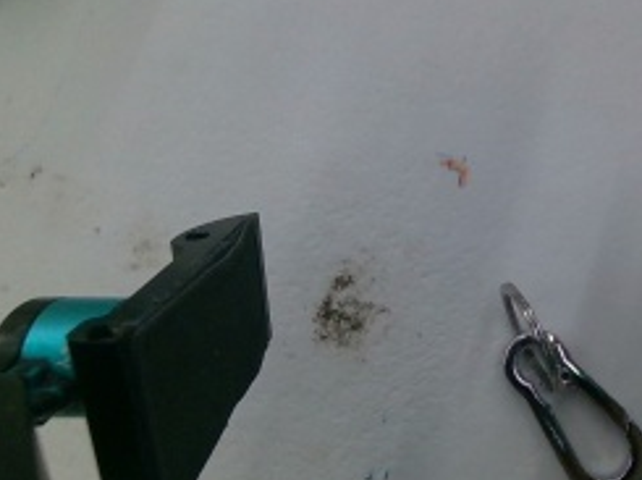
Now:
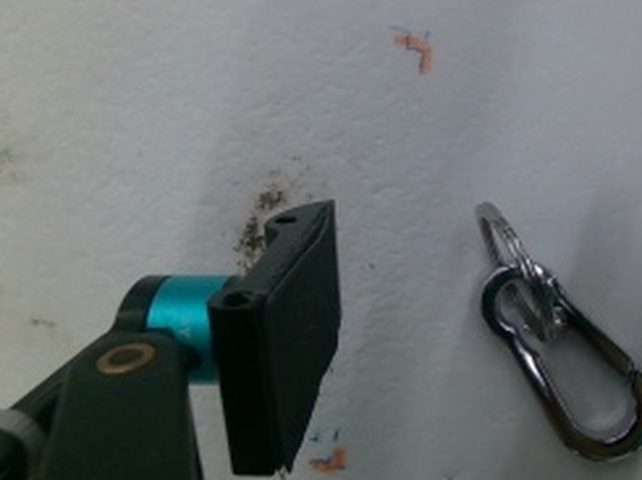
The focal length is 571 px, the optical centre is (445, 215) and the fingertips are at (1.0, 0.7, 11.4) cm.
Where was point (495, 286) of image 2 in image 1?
[515, 350]
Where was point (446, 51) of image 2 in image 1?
[479, 170]
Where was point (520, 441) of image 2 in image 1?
out of view
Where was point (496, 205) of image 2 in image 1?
[515, 284]
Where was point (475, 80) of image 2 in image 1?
[501, 191]
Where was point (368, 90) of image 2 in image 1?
[419, 199]
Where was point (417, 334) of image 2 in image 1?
[454, 390]
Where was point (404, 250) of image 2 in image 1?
[445, 322]
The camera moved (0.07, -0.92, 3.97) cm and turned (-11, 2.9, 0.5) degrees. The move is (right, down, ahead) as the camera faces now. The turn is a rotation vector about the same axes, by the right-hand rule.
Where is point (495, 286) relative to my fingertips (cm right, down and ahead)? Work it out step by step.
In image 1: (515, 350)
Lens distortion: small
Corrected for the turn = (515, 350) rotated by (11, -2.9, -0.5) degrees = (485, 237)
Shift in y = 237 − 286 = -49 px
Pixels from centre = 237 − 215 = 22 px
Depth = (focal length × move down − pixels from centre × move ahead) ÷ shift = (571 × (-0.92) − 22 × 3.97) ÷ (-49) = (-525.32 − 87.34) ÷ (-49) = -612.66 ÷ (-49) = 12.5 cm
Right of the camera = (x − centre x) × depth ÷ focal length = (495 − 445) × 12.5 ÷ 571 = 1.1 cm
Down from the camera = (y − centre y) × depth ÷ focal length = (286 − 215) × 12.5 ÷ 571 = 1.6 cm
Offset = (right, down, depth) − fingertips = (1.1, 1.6, 12.5) − (1.0, 0.7, 11.4) = (0.1, 0.9, 1.1) cm
Between the fingers? maybe
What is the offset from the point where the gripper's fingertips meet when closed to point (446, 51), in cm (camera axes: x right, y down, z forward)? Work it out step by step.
In image 1: (479, 170)
Lens distortion: small
Corrected for the turn = (479, 170) rotated by (11, -2.9, -0.5) degrees = (450, 57)
Shift in y = 57 − 51 = 6 px, too small to triangulate
Estimated depth ≈ 13.2 cm
Right of the camera = (x − centre x) × depth ÷ focal length = (446 − 445) × 13.2 ÷ 571 = 0.0 cm
Down from the camera = (y − centre y) × depth ÷ focal length = (51 − 215) × 13.2 ÷ 571 = -3.8 cm
Offset = (right, down, depth) − fingertips = (0.0, -3.8, 13.2) − (1.0, 0.7, 11.4) = (-1.0, -4.5, 1.8) cm
Between the fingers? no
